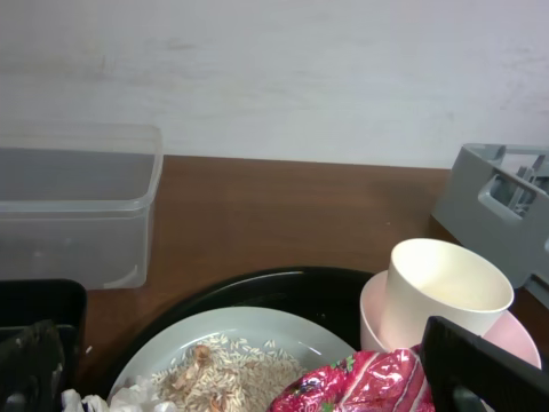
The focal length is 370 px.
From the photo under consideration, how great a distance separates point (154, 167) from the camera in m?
0.34

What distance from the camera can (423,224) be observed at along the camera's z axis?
1.685 ft

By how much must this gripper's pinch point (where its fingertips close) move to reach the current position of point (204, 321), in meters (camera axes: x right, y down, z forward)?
(-0.047, 0.056, 0.193)

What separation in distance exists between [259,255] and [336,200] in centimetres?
18.4

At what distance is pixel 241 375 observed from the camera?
25.2cm

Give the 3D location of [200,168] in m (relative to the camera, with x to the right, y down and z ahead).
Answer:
(-0.117, -0.059, 0.581)

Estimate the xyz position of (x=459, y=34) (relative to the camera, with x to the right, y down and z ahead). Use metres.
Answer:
(0.276, -0.257, 0.578)

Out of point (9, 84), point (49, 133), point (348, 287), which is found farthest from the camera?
point (9, 84)

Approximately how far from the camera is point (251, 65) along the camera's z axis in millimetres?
551

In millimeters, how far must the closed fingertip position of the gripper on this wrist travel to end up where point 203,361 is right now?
192

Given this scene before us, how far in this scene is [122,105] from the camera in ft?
1.80

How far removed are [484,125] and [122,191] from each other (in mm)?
599

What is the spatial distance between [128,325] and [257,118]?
0.39 m

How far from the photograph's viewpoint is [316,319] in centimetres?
32.9

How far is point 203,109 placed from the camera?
0.57 meters

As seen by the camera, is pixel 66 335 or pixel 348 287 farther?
pixel 348 287

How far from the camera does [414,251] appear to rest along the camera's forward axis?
11.69 inches

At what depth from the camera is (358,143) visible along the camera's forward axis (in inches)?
25.32

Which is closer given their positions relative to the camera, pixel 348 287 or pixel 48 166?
pixel 348 287

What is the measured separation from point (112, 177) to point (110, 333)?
0.23 m

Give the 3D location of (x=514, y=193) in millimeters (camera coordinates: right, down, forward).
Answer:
(253, -13, 412)

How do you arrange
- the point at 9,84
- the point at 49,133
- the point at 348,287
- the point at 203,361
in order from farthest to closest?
the point at 9,84 > the point at 49,133 > the point at 348,287 > the point at 203,361

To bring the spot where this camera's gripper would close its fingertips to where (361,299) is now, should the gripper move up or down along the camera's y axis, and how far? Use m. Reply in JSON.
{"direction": "down", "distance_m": 0.037}

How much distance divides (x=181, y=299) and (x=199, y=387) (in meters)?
0.10

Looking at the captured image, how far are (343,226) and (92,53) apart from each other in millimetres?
424

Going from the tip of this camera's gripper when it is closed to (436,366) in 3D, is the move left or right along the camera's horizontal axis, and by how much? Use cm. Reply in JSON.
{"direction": "right", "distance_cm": 4.8}

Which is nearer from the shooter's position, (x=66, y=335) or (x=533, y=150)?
(x=66, y=335)
